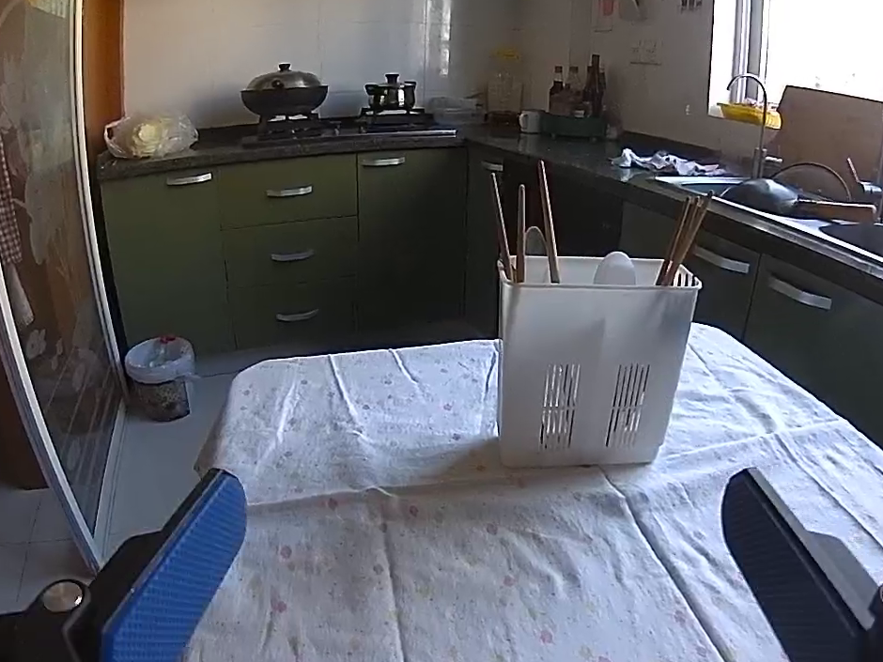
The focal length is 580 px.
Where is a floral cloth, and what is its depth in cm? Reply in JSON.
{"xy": [535, 640], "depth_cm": 29.5}
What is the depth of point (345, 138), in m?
1.806
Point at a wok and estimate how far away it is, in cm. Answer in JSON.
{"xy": [284, 95], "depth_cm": 181.2}
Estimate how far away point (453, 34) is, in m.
2.343
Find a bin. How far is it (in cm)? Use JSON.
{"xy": [160, 377], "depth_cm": 159.5}
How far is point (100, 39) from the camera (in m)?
1.561
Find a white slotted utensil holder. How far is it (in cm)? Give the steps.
Position in the image: (596, 362)
Endpoints: (499, 360), (681, 363)
Size in the image = sqrt((681 - 499)**2 + (363 - 360)**2) = 182 px
Real size ~ 13.6 cm
Depth = focal length * real size / size in the image = 580 * 13.6 / 182 = 43.3 cm
